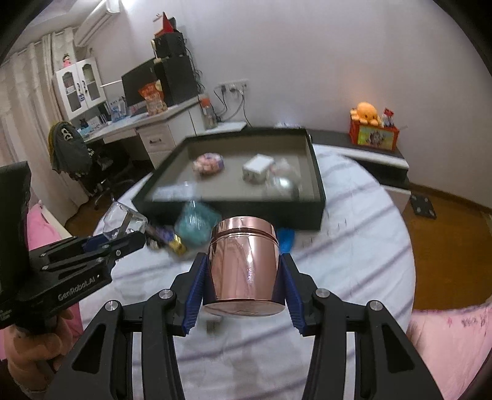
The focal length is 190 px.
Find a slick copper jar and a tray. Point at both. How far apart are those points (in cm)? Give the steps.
Slick copper jar: pixel (243, 268), depth: about 9.2 cm
Tray: pixel (234, 208), depth: about 23.0 cm
Gap in the image plane: about 3.4 cm
Depth gap = 23.0 - 9.2 = 13.8 cm
Straight-line distance = sqrt(gap in the image plane^2 + depth gap^2) = sqrt(3.4^2 + 13.8^2) = 14.2 cm
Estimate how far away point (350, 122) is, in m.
1.039
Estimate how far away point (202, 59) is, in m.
1.099
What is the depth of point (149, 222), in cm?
29.1
